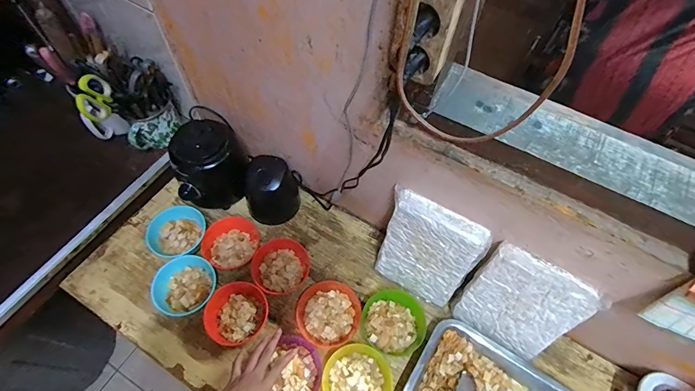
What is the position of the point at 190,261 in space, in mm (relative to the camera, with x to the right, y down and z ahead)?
(-295, 125, 687)

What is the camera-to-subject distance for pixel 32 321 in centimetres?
78.1

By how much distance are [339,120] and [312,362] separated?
16.69 inches

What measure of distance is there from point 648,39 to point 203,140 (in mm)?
1046

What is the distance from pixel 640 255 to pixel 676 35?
2.354ft

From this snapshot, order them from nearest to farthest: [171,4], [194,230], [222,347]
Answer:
[171,4] → [222,347] → [194,230]

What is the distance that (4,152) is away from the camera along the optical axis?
774 millimetres

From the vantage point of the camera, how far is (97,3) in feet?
2.22

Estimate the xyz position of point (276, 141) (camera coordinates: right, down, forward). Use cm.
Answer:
(-14.7, -11.1, 75.5)

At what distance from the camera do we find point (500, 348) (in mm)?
669

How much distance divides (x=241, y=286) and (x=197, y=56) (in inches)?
16.99

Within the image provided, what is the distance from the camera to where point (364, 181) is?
0.66 meters

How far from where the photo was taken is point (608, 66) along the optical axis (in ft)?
3.06

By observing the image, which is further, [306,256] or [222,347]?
[306,256]

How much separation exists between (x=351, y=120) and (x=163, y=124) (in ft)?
1.46

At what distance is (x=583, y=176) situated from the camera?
0.44m

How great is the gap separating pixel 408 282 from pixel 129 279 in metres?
0.54

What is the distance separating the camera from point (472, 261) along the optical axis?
1.981 ft

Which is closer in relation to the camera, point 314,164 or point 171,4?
point 171,4

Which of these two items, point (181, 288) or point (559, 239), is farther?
point (181, 288)

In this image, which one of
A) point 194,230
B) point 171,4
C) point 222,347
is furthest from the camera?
point 194,230

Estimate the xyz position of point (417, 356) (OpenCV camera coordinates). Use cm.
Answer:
(12.3, 28.5, 64.5)

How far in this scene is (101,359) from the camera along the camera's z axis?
1190 millimetres
